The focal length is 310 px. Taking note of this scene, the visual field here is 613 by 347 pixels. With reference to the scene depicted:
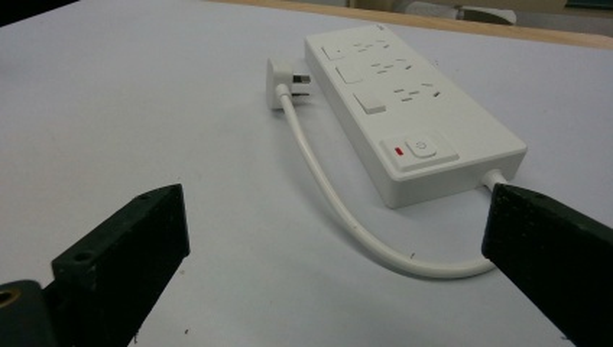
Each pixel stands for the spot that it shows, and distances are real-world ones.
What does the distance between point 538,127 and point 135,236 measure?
0.27 metres

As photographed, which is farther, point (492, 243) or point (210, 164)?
point (210, 164)

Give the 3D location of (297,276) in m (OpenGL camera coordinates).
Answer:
(-0.004, -0.053, -0.161)

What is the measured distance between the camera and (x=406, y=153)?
0.18m

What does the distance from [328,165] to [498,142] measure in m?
0.10

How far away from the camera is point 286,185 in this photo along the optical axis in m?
0.21

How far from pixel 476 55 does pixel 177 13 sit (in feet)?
1.38

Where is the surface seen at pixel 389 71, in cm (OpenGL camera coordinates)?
(6.9, 8.4, -25.4)

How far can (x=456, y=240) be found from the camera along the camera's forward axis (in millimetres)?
169

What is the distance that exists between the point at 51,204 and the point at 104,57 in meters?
0.25

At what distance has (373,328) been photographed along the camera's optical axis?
140 millimetres

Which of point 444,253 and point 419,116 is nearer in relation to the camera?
point 444,253

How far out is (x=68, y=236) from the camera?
18.9 cm

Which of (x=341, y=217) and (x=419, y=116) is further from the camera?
(x=419, y=116)

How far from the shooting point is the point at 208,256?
0.17 meters

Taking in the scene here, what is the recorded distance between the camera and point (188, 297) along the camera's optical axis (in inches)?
6.16

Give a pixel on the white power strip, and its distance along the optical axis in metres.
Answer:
(404,109), 0.216 metres

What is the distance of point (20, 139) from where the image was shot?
265 millimetres
